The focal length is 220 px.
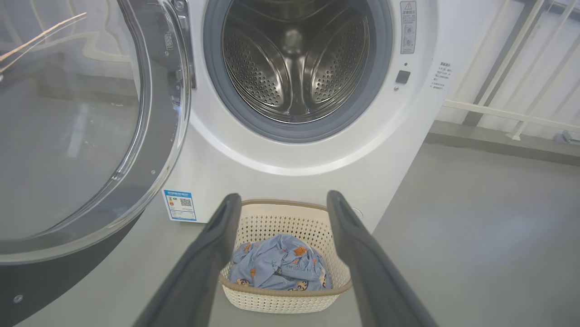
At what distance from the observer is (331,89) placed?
0.46m

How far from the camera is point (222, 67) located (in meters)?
0.39

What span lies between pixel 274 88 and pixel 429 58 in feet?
0.95

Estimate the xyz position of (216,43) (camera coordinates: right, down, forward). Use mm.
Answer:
(-118, -189, 362)

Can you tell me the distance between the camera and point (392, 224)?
28.19 inches

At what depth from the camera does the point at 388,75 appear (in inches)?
15.87

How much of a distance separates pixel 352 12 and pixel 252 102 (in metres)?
0.24

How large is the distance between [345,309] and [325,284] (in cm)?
7.2

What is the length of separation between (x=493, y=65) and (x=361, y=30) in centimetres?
131.0

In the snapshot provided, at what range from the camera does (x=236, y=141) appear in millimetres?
470

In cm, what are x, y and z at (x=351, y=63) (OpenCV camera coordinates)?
(11.8, -18.4, 42.6)

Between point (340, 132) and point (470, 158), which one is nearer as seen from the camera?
point (340, 132)

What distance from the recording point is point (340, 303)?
0.49 metres

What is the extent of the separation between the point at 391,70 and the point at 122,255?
696 millimetres

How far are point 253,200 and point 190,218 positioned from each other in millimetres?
184

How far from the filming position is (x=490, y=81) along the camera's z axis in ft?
4.02

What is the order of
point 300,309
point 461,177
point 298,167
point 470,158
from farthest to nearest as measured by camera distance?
point 470,158
point 461,177
point 298,167
point 300,309

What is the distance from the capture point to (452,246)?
67.4cm

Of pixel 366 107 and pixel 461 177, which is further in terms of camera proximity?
pixel 461 177

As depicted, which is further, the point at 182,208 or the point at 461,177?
the point at 461,177

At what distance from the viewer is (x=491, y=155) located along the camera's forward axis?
1.29m

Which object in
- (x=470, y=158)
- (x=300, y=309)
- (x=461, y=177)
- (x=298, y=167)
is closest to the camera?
(x=300, y=309)

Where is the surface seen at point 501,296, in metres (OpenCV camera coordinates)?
(0.549, 0.354, 0.553)
